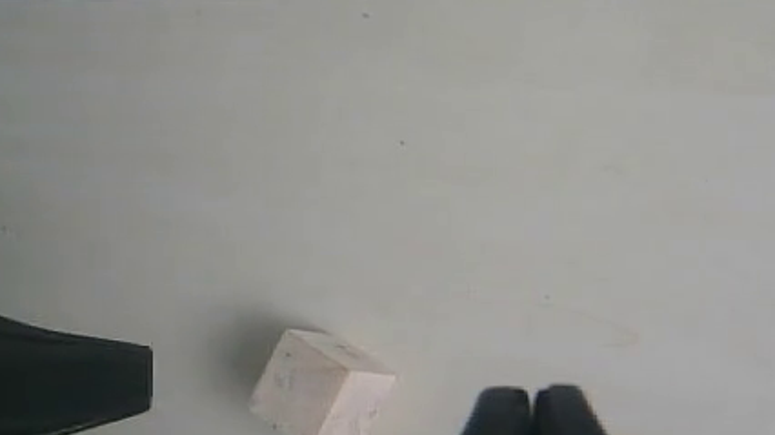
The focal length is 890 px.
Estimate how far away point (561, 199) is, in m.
0.396
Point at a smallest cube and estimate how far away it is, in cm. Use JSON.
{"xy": [319, 394], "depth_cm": 37.8}
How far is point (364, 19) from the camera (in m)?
0.468
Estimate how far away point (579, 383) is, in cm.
37.3
